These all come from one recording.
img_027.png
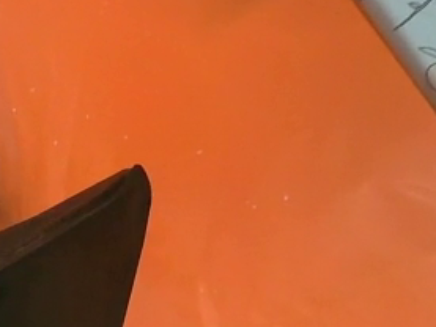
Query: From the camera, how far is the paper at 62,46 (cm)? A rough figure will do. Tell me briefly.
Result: The camera is 24 cm from the paper at 62,46.
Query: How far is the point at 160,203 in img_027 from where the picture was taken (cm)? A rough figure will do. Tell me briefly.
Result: Somewhere near 25 cm.
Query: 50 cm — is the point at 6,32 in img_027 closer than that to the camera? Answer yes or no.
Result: Yes.
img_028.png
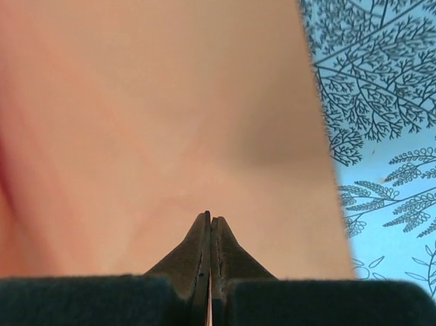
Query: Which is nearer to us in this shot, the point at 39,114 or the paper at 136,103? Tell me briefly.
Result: The paper at 136,103 is closest.
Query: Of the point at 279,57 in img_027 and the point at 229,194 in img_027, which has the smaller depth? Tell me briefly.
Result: The point at 279,57 in img_027 is in front.
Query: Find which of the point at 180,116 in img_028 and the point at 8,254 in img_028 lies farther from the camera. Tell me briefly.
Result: the point at 8,254 in img_028
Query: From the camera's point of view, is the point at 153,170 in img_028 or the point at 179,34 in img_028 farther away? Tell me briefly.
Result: The point at 153,170 in img_028.
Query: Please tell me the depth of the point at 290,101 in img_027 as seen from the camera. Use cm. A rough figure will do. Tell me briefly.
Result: Roughly 18 cm.
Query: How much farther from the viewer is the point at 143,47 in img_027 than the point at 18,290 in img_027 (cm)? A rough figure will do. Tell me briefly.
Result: Just about 12 cm.
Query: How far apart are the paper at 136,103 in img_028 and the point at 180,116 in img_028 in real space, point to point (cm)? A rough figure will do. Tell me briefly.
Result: Around 3 cm, point to point.
